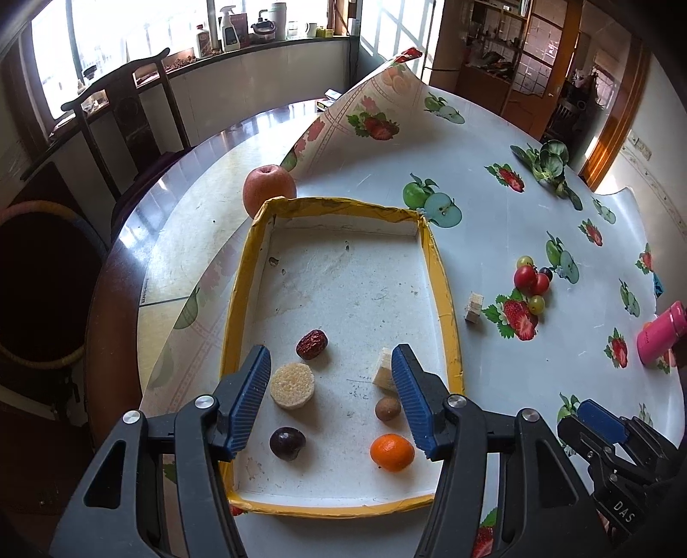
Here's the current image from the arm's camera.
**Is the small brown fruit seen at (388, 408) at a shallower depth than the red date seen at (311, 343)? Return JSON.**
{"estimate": true}

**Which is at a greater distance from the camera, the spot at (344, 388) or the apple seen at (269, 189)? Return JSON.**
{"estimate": "apple seen at (269, 189)"}

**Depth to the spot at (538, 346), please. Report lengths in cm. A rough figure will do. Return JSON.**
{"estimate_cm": 24}

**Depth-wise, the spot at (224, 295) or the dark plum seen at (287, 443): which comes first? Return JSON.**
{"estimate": "dark plum seen at (287, 443)"}

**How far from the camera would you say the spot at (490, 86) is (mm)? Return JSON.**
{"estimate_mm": 1307}

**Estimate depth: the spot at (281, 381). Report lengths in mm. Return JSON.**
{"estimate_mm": 195}

